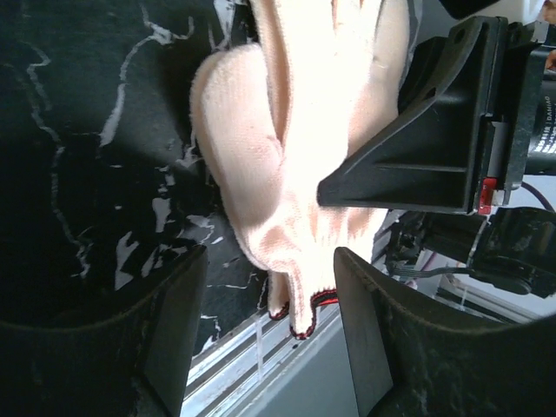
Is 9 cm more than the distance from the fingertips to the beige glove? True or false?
true
